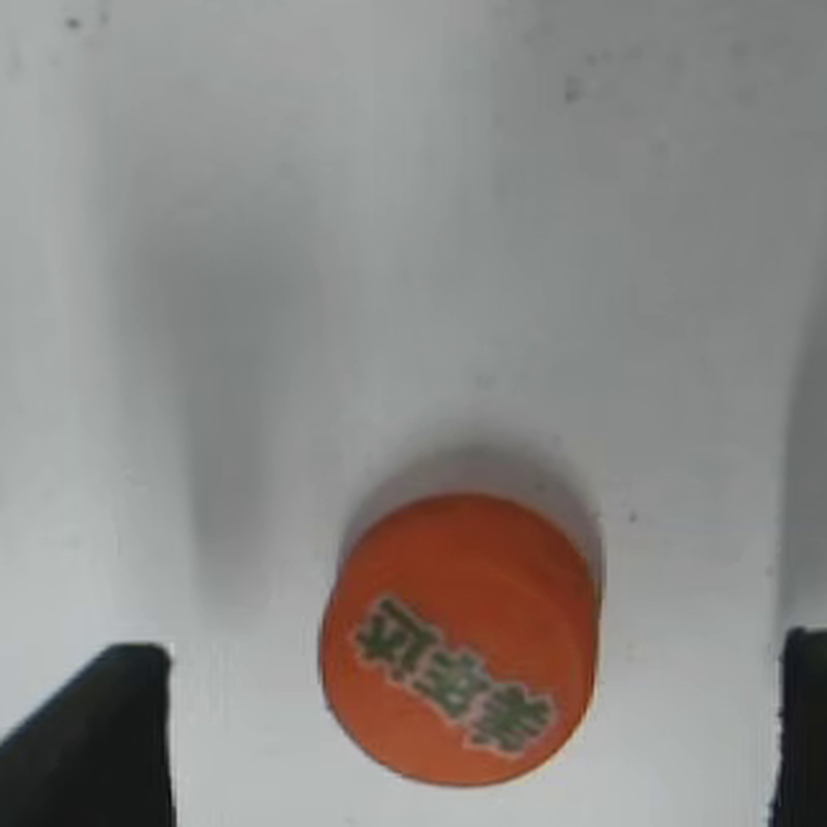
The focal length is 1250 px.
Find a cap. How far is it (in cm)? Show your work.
Pixel: (462, 638)
Endpoints: (446, 783), (473, 493)
Size in pixels = √((473 − 446)² + (783 − 493)²) = 291 px
Real size ≈ 3.0 cm
Depth = focal length × real size ÷ size in pixels = 1250 × 3.0 ÷ 291 = 12.9 cm
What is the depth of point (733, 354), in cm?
12.1
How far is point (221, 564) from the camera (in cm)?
13.6
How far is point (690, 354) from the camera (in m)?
0.122
